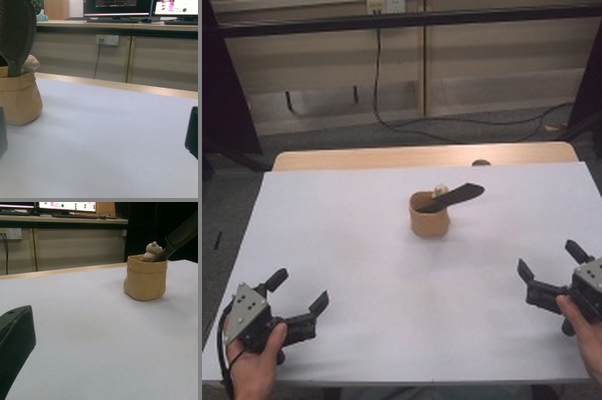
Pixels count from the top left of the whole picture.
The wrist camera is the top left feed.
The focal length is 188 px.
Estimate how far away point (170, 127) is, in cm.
28.7
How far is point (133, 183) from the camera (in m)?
0.19
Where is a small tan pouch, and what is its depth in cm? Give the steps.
Position in the image: (13, 98)
Endpoints: (10, 77), (19, 124)
Span in pixels = √((19 - 10)² + (124 - 77)²) = 48 px
Physical span ≈ 7.3 cm
Distance from the camera = focal length · physical span / span in pixels = 188 · 7.3 / 48 = 28.6 cm
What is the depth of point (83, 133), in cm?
27.3
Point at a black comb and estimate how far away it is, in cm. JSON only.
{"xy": [14, 29], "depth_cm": 21.0}
